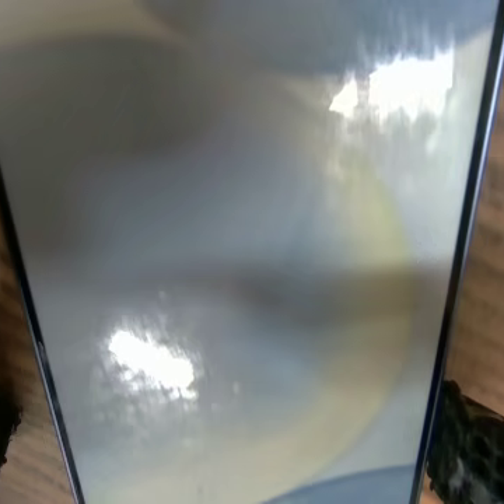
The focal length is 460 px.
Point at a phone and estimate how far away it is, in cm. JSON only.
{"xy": [237, 140], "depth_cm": 7.4}
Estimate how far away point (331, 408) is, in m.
0.095
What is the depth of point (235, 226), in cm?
7.9
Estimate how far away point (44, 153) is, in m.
0.074
